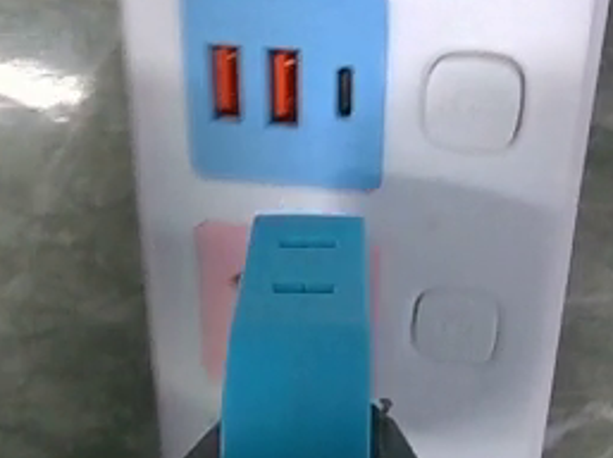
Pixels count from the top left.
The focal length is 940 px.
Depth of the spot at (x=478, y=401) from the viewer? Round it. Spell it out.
seventeen centimetres
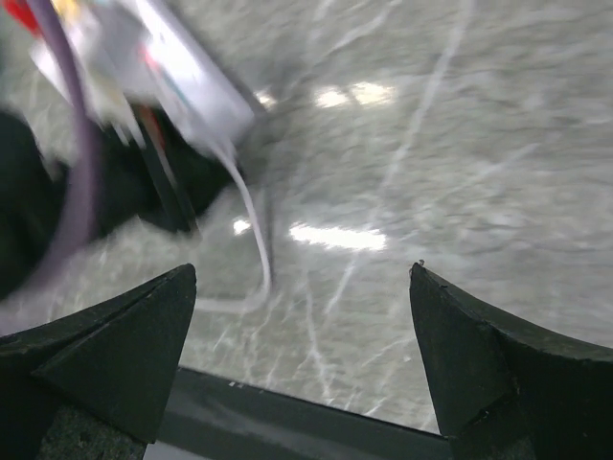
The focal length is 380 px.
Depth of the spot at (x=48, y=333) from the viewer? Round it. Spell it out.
eight centimetres
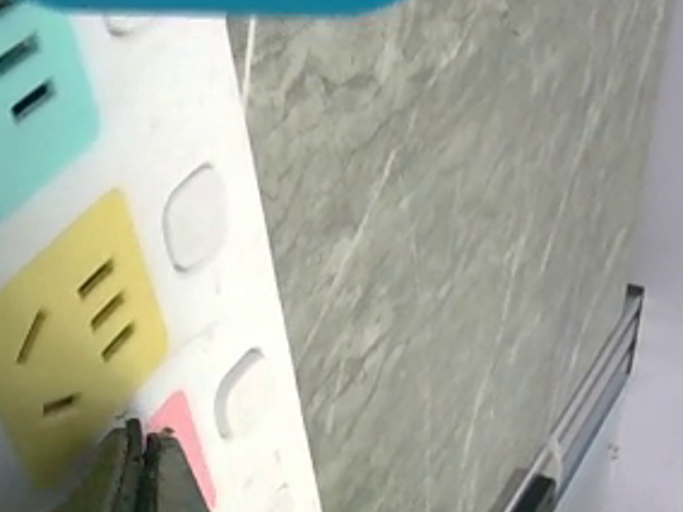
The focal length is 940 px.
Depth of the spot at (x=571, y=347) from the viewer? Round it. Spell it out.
fifty-seven centimetres
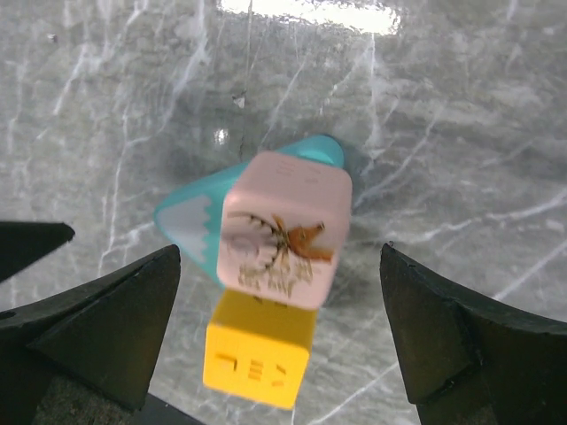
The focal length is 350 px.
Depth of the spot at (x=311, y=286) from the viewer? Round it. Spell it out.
sixteen centimetres
